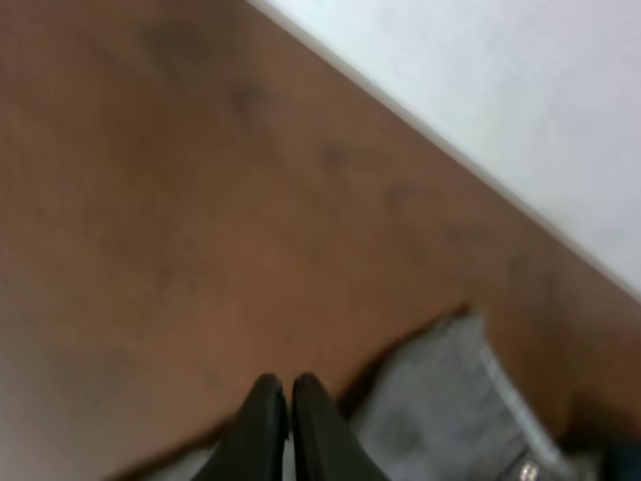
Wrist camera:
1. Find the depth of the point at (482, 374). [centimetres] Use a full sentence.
The camera depth at the point at (482, 374) is 56.3 centimeters.
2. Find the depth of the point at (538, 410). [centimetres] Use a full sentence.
The camera depth at the point at (538, 410) is 64.8 centimeters.
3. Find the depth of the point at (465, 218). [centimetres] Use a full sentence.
The camera depth at the point at (465, 218) is 58.1 centimeters.
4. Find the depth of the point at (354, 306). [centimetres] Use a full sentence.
The camera depth at the point at (354, 306) is 46.9 centimeters.
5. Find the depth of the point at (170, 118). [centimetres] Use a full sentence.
The camera depth at the point at (170, 118) is 36.8 centimeters.
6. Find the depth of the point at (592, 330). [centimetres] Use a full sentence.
The camera depth at the point at (592, 330) is 74.8 centimeters.
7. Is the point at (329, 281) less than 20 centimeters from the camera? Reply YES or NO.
NO
